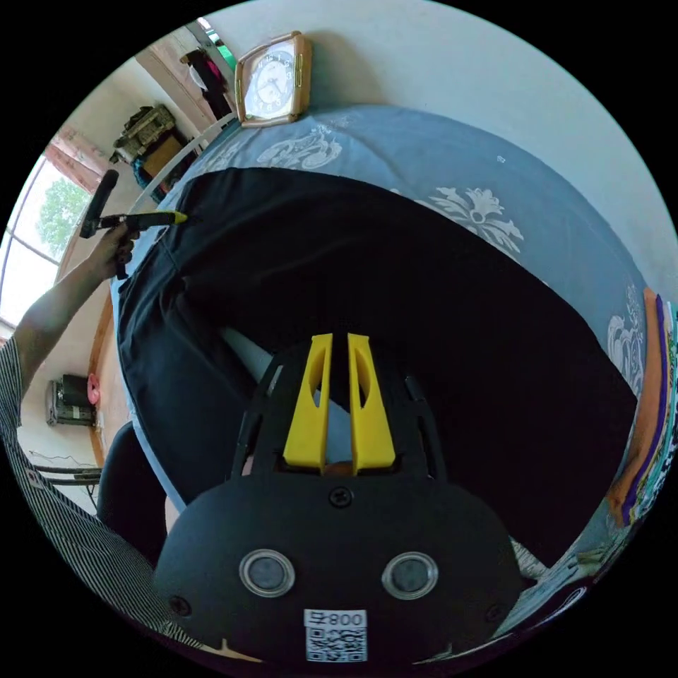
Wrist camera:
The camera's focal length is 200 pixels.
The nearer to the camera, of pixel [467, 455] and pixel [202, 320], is pixel [467, 455].
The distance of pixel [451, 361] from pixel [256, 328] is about 23 centimetres.
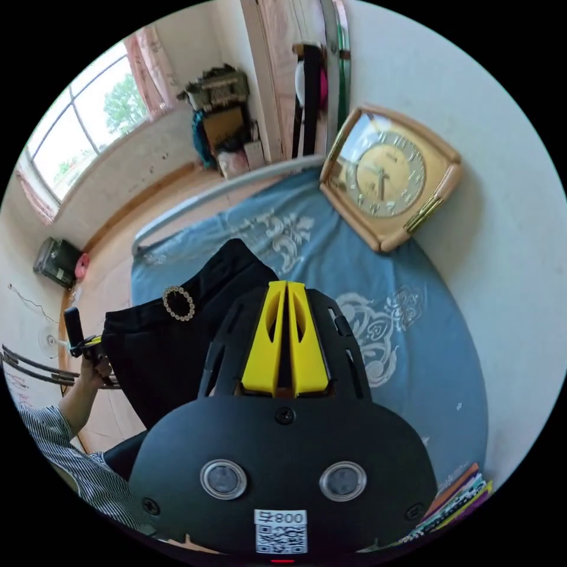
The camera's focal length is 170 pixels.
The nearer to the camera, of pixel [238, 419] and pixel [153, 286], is pixel [238, 419].
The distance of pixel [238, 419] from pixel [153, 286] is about 71 centimetres.
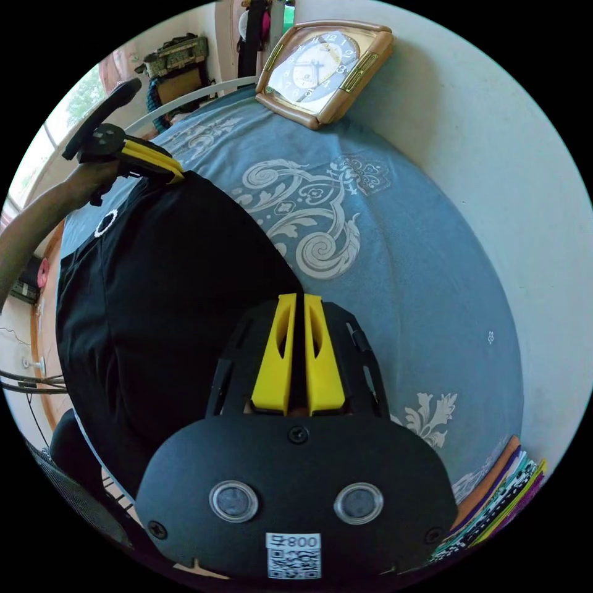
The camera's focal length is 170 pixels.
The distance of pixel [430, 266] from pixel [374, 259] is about 11 centimetres.
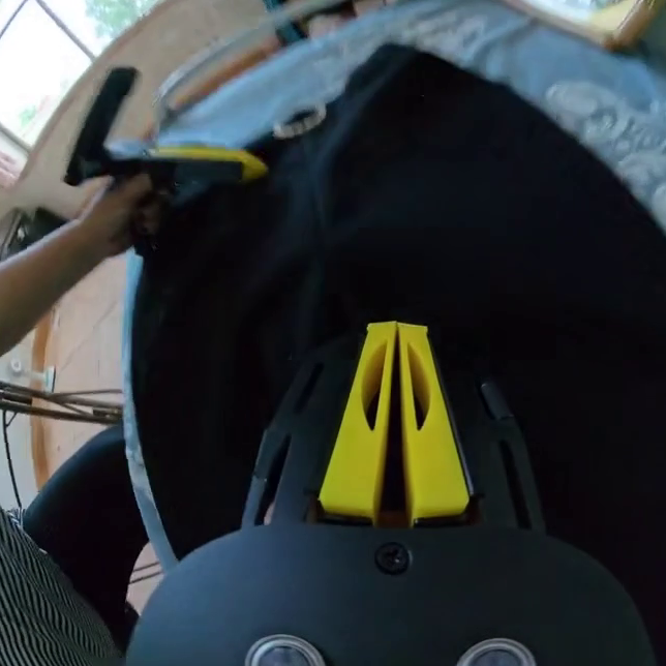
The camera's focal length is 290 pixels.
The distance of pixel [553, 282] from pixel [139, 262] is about 53 centimetres.
